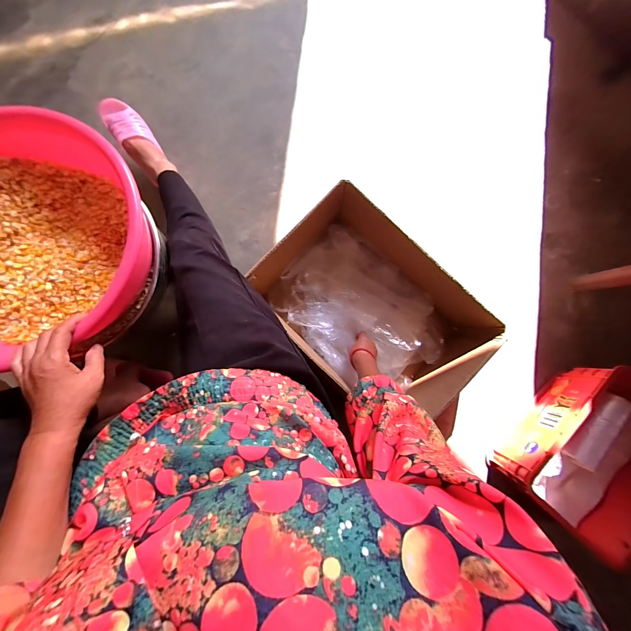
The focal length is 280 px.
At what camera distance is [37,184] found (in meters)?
0.470

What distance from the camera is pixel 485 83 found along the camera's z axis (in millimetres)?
945

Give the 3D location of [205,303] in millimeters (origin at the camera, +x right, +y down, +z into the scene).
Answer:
(-171, -18, 443)

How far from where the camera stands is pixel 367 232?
0.754 meters

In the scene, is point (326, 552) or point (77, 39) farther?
point (77, 39)

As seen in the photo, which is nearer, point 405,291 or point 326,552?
point 326,552

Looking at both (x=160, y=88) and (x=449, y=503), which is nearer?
(x=449, y=503)

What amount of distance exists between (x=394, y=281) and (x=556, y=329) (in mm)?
471

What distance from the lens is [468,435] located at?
0.976m

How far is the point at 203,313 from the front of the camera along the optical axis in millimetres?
438

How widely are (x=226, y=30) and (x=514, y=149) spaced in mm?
952

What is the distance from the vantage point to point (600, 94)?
865mm

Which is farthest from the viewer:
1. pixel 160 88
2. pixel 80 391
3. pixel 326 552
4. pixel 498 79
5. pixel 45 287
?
pixel 498 79

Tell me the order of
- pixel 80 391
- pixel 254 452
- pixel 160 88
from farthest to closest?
pixel 160 88 → pixel 80 391 → pixel 254 452

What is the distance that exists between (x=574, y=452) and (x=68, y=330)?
1.026 m

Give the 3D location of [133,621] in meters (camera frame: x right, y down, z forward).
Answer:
(-0.099, 0.167, 0.154)

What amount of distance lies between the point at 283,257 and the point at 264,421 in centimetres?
40.4

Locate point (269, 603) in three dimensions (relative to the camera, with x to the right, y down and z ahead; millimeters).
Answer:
(-23, 144, 142)

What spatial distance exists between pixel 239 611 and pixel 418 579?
0.095 meters

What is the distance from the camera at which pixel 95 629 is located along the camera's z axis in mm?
150

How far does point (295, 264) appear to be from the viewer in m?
0.720

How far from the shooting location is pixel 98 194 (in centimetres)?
49.4
